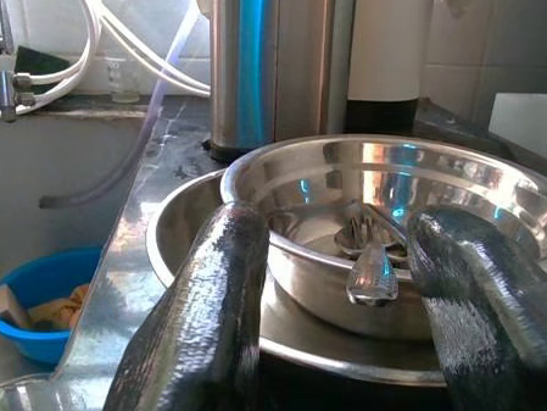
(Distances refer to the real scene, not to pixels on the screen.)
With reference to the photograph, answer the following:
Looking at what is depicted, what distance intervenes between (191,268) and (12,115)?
14.86 inches

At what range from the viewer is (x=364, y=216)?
238 mm

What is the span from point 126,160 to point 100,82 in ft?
0.33

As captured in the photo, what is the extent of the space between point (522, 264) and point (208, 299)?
4.6cm

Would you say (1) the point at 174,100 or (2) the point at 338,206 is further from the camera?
(1) the point at 174,100

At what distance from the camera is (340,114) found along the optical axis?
37.9 centimetres

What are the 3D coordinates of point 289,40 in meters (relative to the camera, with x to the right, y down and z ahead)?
(0.011, -0.120, 0.341)

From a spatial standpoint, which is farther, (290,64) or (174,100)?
(174,100)

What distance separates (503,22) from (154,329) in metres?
0.68

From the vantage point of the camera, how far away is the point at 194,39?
542mm

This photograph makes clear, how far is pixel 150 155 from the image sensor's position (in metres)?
0.40

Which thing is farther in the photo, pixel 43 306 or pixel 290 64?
pixel 43 306

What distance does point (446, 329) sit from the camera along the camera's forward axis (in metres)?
0.08

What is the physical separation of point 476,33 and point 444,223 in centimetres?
62.2

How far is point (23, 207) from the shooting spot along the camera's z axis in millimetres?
567

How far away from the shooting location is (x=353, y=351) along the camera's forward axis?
0.571 feet

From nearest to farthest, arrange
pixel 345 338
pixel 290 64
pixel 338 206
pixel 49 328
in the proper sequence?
1. pixel 345 338
2. pixel 338 206
3. pixel 290 64
4. pixel 49 328

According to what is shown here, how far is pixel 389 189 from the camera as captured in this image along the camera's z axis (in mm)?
242

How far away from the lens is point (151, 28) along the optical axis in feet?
1.81

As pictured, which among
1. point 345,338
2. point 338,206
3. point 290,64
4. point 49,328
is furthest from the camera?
point 49,328

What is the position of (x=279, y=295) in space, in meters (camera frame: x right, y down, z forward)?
(0.003, 0.038, 0.204)

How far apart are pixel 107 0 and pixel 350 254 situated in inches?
18.69

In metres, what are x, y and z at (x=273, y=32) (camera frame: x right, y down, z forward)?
(0.000, -0.126, 0.340)
